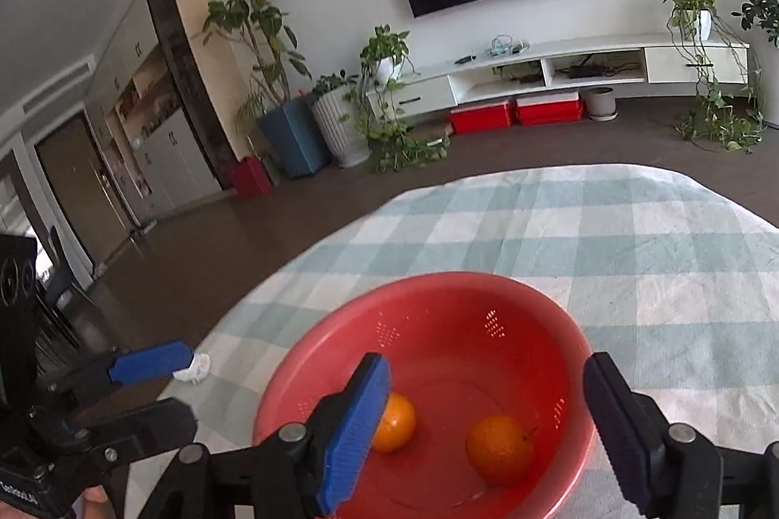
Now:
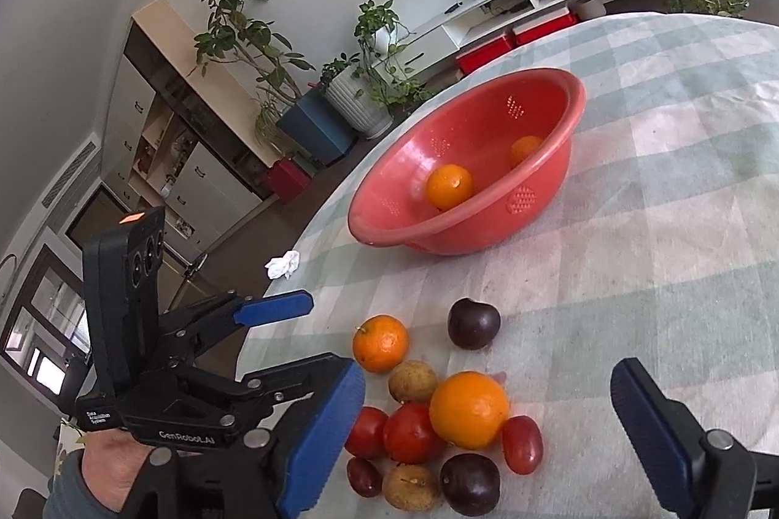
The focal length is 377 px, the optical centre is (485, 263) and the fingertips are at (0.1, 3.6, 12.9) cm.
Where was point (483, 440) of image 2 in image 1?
out of view
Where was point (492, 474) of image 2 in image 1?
out of view
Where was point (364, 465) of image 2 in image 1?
out of view
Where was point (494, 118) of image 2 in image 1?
[465, 324]
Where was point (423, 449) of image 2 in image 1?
out of view
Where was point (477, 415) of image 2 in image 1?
out of view
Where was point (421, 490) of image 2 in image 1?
out of view
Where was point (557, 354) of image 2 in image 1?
out of view
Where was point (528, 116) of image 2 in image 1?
[508, 342]
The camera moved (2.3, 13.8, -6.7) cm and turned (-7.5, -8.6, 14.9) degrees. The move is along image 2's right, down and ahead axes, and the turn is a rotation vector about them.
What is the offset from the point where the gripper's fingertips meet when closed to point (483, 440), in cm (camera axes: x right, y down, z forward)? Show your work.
Match in image 1: out of view, so can't triangulate
Depth by eye ~ 15.4 cm
Right of the camera ~ -0.1 cm
Down from the camera ~ 7.9 cm
Offset = (right, down, depth) - fingertips = (-0.1, 7.9, 15.4) - (0.1, 3.6, 12.9) = (-0.2, 4.3, 2.5) cm
Between the fingers? no
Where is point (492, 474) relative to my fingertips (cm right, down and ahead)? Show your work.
Match in image 1: out of view, so can't triangulate
Depth by eye ~ 14.5 cm
Right of the camera ~ 0.3 cm
Down from the camera ~ 9.2 cm
Offset = (right, down, depth) - fingertips = (0.3, 9.2, 14.5) - (0.1, 3.6, 12.9) = (0.2, 5.6, 1.6) cm
Between the fingers? no
